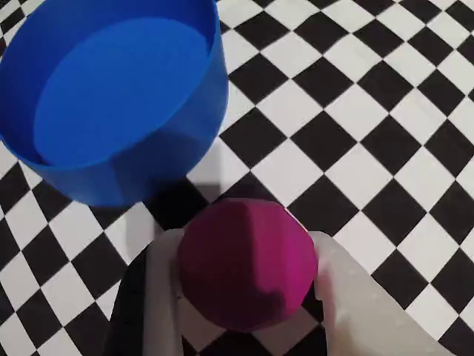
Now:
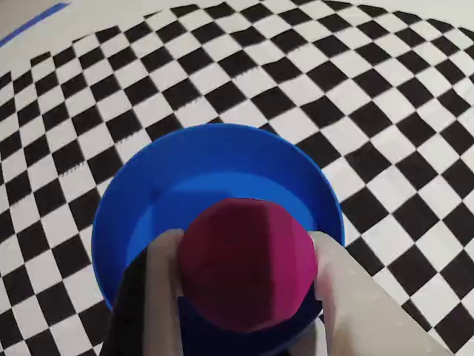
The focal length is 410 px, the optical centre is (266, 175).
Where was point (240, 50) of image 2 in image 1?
out of view
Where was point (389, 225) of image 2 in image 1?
[291, 41]
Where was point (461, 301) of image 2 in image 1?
[390, 114]
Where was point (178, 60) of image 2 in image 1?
out of view
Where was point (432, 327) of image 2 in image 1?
[358, 141]
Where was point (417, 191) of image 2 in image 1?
[320, 12]
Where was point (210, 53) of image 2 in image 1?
out of view
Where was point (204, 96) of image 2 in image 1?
out of view
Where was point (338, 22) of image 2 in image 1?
out of view
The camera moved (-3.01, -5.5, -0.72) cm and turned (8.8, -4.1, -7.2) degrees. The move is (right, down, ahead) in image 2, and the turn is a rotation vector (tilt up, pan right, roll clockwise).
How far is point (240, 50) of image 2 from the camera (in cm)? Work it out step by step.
In image 1: out of view, so can't triangulate
Depth by eye ≈ 25.3 cm
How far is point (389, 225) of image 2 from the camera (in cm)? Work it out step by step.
In image 1: (291, 41)
Lens distortion: too large to triangulate
Depth by eye ≈ 19.1 cm
